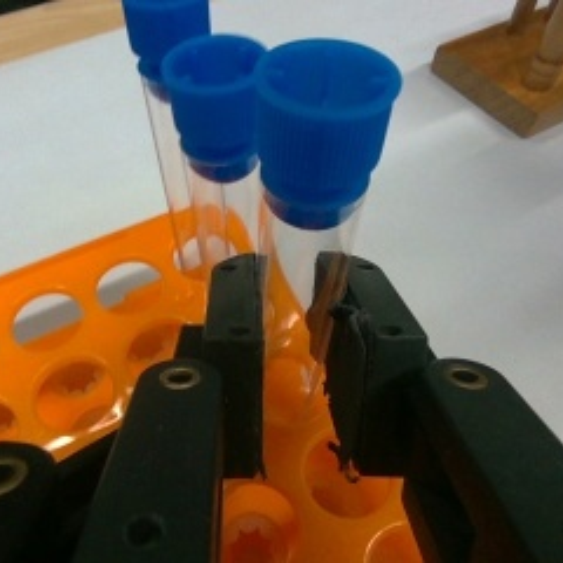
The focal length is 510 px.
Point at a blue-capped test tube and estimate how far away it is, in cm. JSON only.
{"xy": [165, 22], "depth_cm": 8.8}
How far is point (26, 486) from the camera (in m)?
0.057
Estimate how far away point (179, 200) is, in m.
0.109
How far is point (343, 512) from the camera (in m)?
0.105
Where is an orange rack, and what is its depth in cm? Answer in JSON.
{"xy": [10, 362], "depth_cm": 12.3}
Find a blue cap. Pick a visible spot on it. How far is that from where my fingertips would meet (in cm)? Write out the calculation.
Where the fingertips would meet: pixel (287, 316), depth ≈ 11.4 cm
Blue cap: pixel (329, 80), depth ≈ 5.6 cm
Forward = object depth − fingertip depth = 5.6 − 11.4 = -5.8 cm
Right of the fingertips ≈ 0.0 cm
Down from the fingertips ≈ -3.0 cm
Total distance = √(forward² + right² + down²) = √((-5.8)² + 0.0² + (-3.0)²) = 6.5 cm
